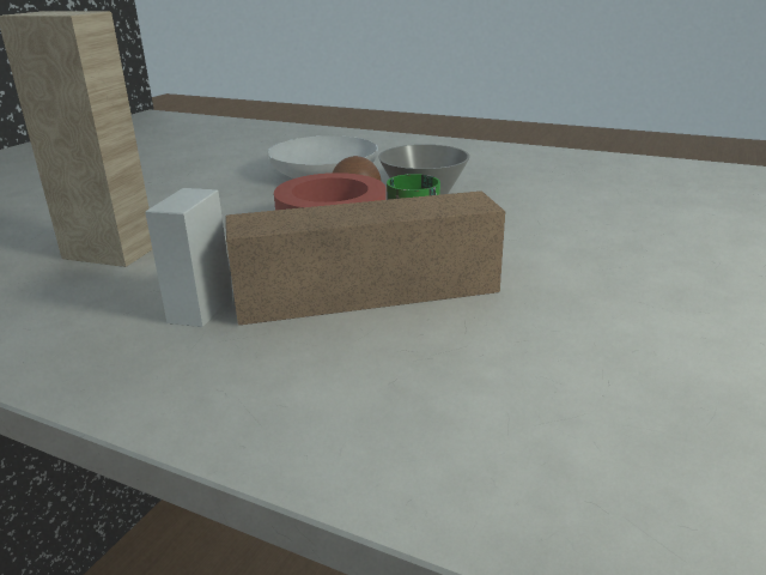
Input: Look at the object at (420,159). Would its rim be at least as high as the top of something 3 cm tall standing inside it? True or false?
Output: True.
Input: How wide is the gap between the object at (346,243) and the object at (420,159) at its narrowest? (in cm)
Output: 16 cm.
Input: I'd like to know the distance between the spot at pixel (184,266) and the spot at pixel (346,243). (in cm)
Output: 12 cm.
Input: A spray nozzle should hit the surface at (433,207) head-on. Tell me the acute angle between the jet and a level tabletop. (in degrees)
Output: 90 degrees.
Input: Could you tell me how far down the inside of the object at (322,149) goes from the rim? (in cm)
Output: 3 cm.
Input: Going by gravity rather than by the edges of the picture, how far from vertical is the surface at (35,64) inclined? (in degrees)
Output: 0 degrees.
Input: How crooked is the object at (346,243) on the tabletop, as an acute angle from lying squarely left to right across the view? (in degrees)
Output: 13 degrees.
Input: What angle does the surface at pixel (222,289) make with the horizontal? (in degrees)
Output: 90 degrees.
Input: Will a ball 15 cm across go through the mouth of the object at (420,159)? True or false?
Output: False.
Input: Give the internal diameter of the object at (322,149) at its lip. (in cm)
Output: 14 cm.
